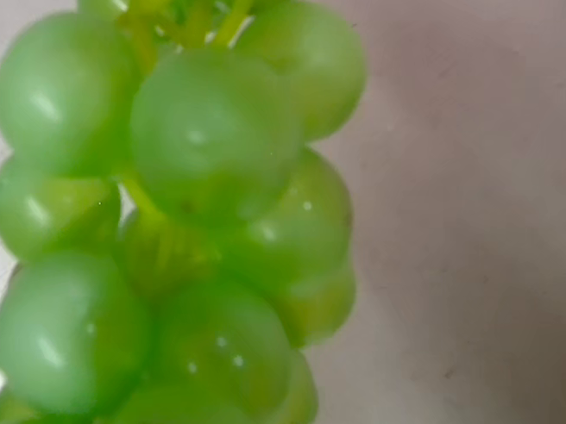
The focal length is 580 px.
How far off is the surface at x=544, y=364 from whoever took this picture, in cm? Approximately 20.3 cm.
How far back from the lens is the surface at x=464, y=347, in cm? It's roughly 20.0 cm from the lens.
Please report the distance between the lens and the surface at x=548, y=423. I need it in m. It's roughly 0.203 m from the lens.
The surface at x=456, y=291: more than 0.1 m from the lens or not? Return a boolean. true
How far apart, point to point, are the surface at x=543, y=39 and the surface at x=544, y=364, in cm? They're about 9.6 cm apart.
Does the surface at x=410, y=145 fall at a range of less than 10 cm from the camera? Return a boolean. false
